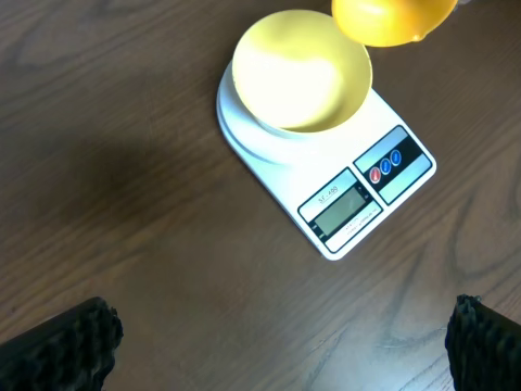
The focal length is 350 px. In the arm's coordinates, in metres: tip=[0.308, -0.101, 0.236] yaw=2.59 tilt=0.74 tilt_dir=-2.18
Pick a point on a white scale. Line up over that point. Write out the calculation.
White scale: pixel (341, 177)
Going straight down, the gripper lands at: (271, 304)
Gap right in the picture ≈ 0.065 m
Gap up in the picture ≈ 0.118 m
Picture right, in the arm's axes = (cos(yaw), sin(yaw)) = (cos(2.59), sin(2.59)) = (-0.852, 0.524)
Picture up, in the arm's axes = (-sin(yaw), cos(yaw)) = (-0.524, -0.852)
Move = gap right · picture right + gap up · picture up = 0.065 · (-0.852, 0.524) + 0.118 · (-0.524, -0.852) = (-0.117, -0.066) m
Target = tip + move = (0.308, -0.101) + (-0.117, -0.066) = (0.191, -0.167) m
Distance to move = √((-0.117)² + (-0.066)²) = 0.134 m
Lined up to begin with (within 0.02 m)? 0.134 ≥ 0.02, so no
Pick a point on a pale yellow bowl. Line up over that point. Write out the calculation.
Pale yellow bowl: pixel (302, 66)
Going straight down, the gripper lands at: (271, 304)
Gap right in the picture ≈ 0.024 m
Gap up in the picture ≈ 0.223 m
Picture right, in the arm's axes = (cos(yaw), sin(yaw)) = (cos(2.59), sin(2.59)) = (-0.852, 0.524)
Picture up, in the arm's axes = (-sin(yaw), cos(yaw)) = (-0.524, -0.852)
Move = gap right · picture right + gap up · picture up = 0.024 · (-0.852, 0.524) + 0.223 · (-0.524, -0.852) = (-0.137, -0.177) m
Target = tip + move = (0.308, -0.101) + (-0.137, -0.177) = (0.171, -0.278) m
Distance to move = √((-0.137)² + (-0.177)²) = 0.224 m
Lined up to begin with (within 0.02 m)? 0.224 ≥ 0.02, so no
